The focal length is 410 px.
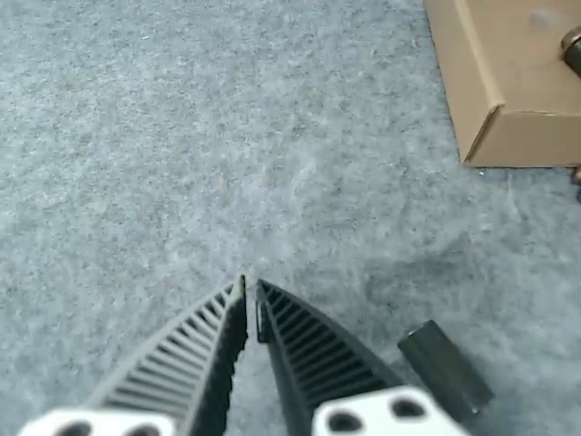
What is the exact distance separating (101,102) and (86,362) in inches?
5.67

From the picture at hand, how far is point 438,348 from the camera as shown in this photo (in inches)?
6.21

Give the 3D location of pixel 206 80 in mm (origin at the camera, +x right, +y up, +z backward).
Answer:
(-47, 80, -234)

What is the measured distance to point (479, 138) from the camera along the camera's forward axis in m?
0.191

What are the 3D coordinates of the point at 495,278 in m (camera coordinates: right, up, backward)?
(0.089, -0.025, -0.177)

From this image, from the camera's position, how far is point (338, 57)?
241 millimetres

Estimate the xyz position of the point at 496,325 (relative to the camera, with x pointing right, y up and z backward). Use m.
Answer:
(0.085, -0.043, -0.169)

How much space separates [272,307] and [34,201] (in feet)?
0.544

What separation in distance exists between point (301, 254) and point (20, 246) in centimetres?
14.0

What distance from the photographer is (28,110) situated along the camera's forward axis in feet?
0.783

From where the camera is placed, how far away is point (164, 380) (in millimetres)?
83

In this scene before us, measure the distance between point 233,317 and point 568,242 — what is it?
0.514 feet

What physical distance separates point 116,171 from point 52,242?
0.047 meters

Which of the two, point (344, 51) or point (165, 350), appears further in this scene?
point (344, 51)

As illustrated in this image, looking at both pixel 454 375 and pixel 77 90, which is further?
pixel 77 90

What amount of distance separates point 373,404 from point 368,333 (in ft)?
0.329

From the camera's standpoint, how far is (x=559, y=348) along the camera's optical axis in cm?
16.3

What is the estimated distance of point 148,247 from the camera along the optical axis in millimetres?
197

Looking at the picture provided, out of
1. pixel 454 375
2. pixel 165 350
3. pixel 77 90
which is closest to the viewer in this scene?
pixel 165 350

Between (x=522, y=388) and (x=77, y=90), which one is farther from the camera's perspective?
(x=77, y=90)

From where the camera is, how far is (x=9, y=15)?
270 millimetres

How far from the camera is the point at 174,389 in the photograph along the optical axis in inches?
3.18

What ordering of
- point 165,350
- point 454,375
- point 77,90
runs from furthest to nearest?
point 77,90
point 454,375
point 165,350
